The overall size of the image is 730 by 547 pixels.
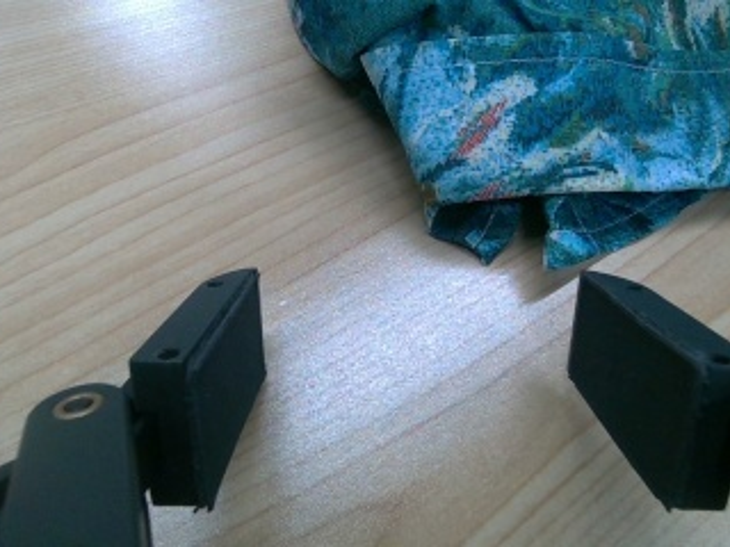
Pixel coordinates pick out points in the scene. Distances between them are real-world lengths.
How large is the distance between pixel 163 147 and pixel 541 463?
0.127 m

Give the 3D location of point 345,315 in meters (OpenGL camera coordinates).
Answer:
(-0.004, -0.010, -0.116)

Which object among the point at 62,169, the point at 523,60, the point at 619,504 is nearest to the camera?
the point at 619,504

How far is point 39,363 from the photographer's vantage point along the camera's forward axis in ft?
0.353

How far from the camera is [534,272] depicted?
0.124 meters

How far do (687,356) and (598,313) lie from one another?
0.065ft

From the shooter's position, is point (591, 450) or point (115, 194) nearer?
point (591, 450)

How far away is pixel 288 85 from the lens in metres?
0.158

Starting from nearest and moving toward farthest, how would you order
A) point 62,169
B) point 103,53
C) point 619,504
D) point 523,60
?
point 619,504
point 523,60
point 62,169
point 103,53

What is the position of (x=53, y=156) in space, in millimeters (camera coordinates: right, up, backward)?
(-86, 33, -139)

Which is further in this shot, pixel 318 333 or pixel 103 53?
pixel 103 53

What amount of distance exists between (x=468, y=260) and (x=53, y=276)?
0.330 ft

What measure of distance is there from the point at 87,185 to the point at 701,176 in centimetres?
16.1

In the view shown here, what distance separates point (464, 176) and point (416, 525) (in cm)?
7.5

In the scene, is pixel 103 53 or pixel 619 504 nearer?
pixel 619 504

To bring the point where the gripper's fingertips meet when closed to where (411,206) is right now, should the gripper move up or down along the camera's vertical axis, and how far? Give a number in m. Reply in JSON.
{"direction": "up", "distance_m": 0.026}

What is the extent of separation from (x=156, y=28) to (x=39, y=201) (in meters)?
0.079

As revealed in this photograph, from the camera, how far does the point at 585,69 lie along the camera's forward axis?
0.386 ft

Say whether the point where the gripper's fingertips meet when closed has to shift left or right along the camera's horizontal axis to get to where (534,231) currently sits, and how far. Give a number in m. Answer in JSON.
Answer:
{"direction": "right", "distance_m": 0.033}

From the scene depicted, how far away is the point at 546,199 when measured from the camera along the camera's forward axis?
0.393 ft

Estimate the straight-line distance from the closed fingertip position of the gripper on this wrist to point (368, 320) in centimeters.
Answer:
1.2

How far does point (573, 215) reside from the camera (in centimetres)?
12.1

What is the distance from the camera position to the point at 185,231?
127 millimetres

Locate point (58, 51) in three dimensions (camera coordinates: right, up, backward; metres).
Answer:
(-0.100, 0.073, -0.163)

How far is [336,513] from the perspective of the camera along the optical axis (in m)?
0.094

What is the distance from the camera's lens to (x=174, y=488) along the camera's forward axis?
6.9cm

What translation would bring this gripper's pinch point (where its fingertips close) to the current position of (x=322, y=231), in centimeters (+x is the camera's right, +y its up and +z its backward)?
(-2.3, 1.8, -1.5)
